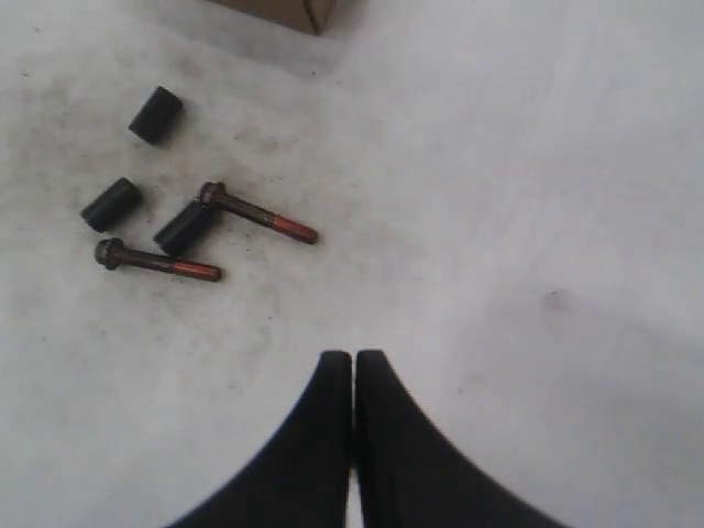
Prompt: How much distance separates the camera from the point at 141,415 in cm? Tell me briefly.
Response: Around 32 centimeters.

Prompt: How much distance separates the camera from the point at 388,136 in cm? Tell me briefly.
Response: Around 33 centimeters.

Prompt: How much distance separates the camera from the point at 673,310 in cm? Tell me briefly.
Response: Around 29 centimeters.

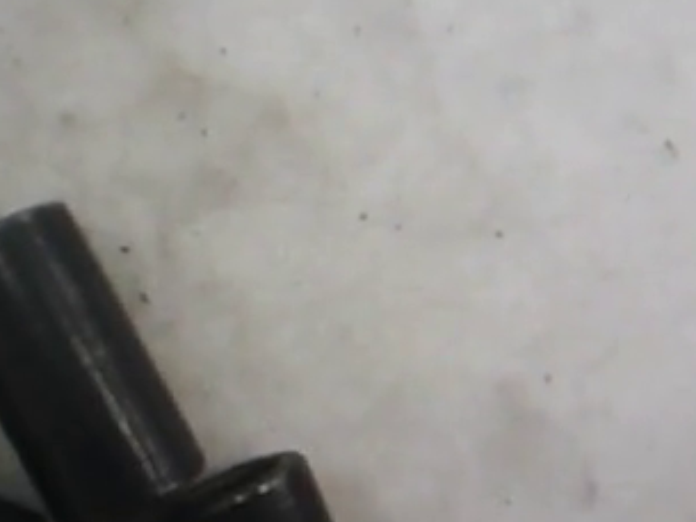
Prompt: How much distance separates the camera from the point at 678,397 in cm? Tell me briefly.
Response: Around 14 centimeters.

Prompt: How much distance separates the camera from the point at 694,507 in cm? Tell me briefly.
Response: Around 14 centimeters.

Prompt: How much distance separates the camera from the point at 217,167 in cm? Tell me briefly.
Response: Around 13 centimeters.

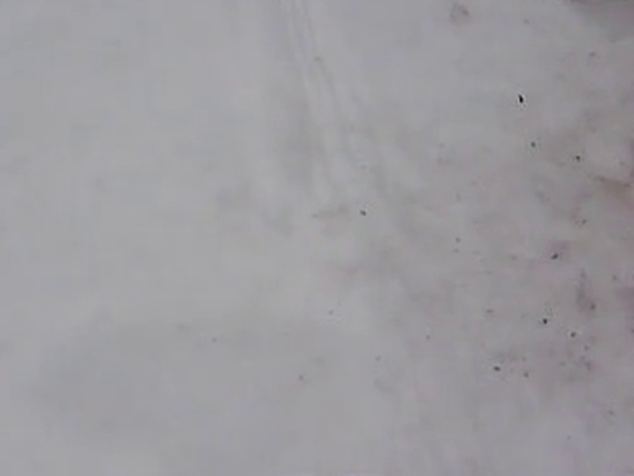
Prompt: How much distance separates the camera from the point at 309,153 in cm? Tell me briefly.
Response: Around 30 centimeters.

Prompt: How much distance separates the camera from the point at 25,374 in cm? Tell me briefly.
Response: Around 23 centimeters.

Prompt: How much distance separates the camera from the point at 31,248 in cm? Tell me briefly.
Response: Around 26 centimeters.

